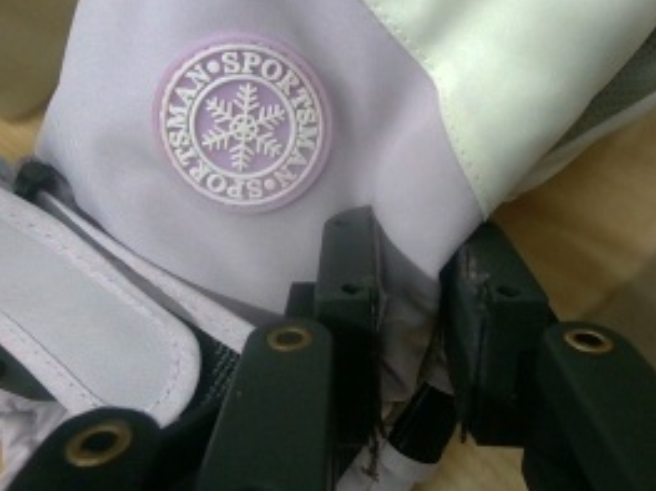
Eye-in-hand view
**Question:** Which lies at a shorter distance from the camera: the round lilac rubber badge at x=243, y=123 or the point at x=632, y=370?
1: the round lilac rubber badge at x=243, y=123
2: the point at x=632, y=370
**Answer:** 2: the point at x=632, y=370

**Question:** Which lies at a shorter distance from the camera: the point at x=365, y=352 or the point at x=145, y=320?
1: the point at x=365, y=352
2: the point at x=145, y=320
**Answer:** 1: the point at x=365, y=352

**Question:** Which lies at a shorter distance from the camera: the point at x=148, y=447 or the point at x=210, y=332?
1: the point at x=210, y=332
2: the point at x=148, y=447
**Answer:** 2: the point at x=148, y=447

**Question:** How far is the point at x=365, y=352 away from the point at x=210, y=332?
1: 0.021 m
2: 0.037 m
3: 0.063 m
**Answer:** 2: 0.037 m

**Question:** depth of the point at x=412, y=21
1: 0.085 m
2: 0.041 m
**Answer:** 1: 0.085 m

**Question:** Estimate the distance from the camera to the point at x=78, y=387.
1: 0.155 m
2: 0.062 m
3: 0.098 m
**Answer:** 3: 0.098 m

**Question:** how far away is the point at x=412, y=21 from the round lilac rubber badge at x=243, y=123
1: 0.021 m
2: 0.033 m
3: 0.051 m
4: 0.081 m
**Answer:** 2: 0.033 m

